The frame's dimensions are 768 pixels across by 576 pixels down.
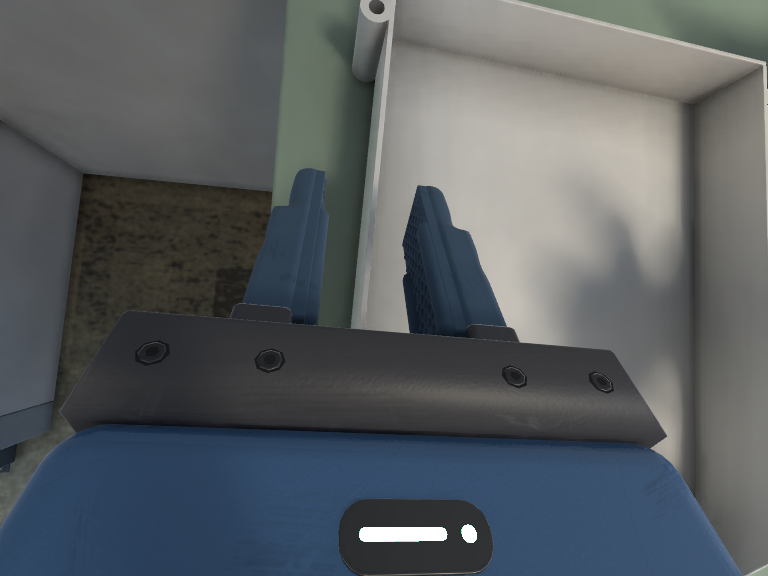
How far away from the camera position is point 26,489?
1.71 inches

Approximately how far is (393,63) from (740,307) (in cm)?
27.7

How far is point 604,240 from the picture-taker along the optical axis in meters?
0.263

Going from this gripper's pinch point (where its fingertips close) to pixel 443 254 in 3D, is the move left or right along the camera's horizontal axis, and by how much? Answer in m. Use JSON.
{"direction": "right", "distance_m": 0.025}

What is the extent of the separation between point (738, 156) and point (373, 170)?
0.832 ft

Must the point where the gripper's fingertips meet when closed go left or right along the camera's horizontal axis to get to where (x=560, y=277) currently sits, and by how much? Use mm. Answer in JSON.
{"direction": "right", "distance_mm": 128}

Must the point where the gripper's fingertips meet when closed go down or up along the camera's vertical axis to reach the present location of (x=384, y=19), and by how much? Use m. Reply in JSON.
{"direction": "up", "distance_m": 0.113}

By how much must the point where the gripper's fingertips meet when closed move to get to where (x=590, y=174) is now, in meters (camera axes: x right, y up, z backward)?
(0.155, 0.050, -0.116)

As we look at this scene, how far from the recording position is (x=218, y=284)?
0.978 metres

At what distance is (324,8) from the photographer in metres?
0.248

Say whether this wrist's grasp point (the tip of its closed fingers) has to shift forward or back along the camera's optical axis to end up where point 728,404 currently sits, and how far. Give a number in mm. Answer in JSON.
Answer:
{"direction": "forward", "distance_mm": 92}

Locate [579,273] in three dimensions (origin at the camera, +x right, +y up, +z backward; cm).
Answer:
(13.5, 1.0, -25.7)

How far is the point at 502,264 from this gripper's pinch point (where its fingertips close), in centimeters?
13.1

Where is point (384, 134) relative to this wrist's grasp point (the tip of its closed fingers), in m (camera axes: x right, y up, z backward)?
(0.007, 0.068, -0.093)

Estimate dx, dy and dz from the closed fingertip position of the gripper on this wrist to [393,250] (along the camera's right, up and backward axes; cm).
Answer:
(1.3, -0.8, -8.6)

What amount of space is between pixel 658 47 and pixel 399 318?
0.238 meters

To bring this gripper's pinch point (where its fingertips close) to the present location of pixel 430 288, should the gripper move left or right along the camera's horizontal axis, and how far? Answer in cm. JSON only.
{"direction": "right", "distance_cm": 2.0}

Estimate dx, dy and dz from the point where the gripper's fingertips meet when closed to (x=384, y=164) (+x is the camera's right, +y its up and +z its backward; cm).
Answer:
(0.7, 4.8, -9.1)

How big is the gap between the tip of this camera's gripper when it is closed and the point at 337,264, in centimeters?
8.8

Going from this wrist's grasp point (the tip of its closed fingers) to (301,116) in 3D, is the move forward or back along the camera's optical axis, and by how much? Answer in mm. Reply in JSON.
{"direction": "forward", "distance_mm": 88}
